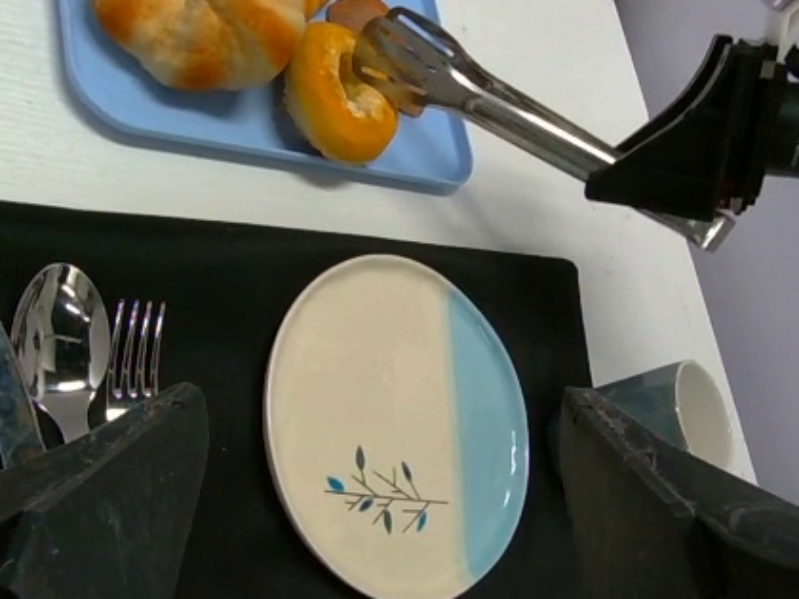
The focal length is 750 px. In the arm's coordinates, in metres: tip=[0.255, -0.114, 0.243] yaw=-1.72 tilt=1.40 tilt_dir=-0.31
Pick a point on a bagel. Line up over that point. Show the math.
Bagel: at (347, 120)
Where the gripper would land: (10, 539)
Offset right in the picture ≈ 0.119 m
Offset up in the picture ≈ 0.251 m
Picture right, in the arm's axes = (cos(yaw), sin(yaw)) = (cos(-1.72), sin(-1.72)) = (-0.149, -0.989)
Picture up, in the arm's axes = (-sin(yaw), cos(yaw)) = (0.989, -0.149)
Move = offset right * picture right + offset up * picture up = 0.119 * (-0.149, -0.989) + 0.251 * (0.989, -0.149) = (0.231, -0.155) m
New position = tip + move = (0.255, -0.114) + (0.231, -0.155) = (0.486, -0.269) m
Distance to move = sqrt(0.231^2 + (-0.155)^2) = 0.278 m
Lined up before moving (within 0.02 m)? 0.278 >= 0.02, so no
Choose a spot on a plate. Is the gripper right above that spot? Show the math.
Plate: at (396, 444)
Where the gripper would land: (10, 539)
Offset right in the picture ≈ 0.196 m
Offset up in the picture ≈ 0.077 m
Picture right, in the arm's axes = (cos(yaw), sin(yaw)) = (cos(-1.72), sin(-1.72)) = (-0.149, -0.989)
Picture up, in the arm's axes = (-sin(yaw), cos(yaw)) = (0.989, -0.149)
Move = offset right * picture right + offset up * picture up = 0.196 * (-0.149, -0.989) + 0.077 * (0.989, -0.149) = (0.047, -0.205) m
New position = tip + move = (0.255, -0.114) + (0.047, -0.205) = (0.302, -0.319) m
Distance to move = sqrt(0.047^2 + (-0.205)^2) = 0.210 m
Lined up (within 0.02 m)? 0.210 >= 0.02, so no
